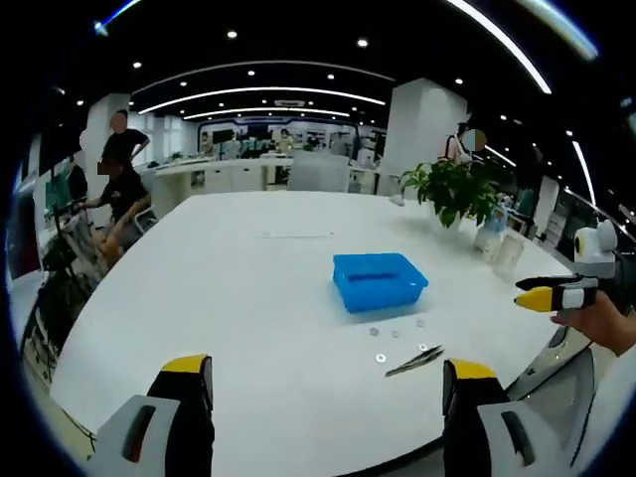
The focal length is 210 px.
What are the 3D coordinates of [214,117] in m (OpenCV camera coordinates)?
(-2.974, -3.584, 4.028)

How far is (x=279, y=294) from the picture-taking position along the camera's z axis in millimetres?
389

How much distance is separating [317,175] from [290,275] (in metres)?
1.230

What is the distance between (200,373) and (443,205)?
30.34 inches

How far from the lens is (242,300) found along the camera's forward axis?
0.360m

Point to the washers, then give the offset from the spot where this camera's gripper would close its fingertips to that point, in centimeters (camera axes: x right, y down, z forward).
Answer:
(378,357), offset (7.2, 9.6, 16.9)

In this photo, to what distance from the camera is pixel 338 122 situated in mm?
4861

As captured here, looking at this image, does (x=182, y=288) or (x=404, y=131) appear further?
(x=404, y=131)

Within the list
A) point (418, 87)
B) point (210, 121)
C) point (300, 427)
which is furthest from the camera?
point (210, 121)

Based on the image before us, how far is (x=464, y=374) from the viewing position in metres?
0.072

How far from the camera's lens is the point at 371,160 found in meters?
2.877

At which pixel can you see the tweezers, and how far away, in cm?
(415, 361), 27.7 cm

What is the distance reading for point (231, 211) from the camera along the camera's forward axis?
0.758 m

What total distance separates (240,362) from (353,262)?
0.292 meters

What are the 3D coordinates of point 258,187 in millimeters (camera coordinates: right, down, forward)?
(-839, -820, 2365)

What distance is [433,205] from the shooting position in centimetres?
70.4

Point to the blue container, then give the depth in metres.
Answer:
[380, 279], 0.459 metres

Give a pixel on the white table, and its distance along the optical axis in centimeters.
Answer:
[248, 298], 36.7 centimeters

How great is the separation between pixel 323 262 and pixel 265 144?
4711mm

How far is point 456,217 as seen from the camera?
2.057 feet

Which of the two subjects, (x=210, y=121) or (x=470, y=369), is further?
(x=210, y=121)
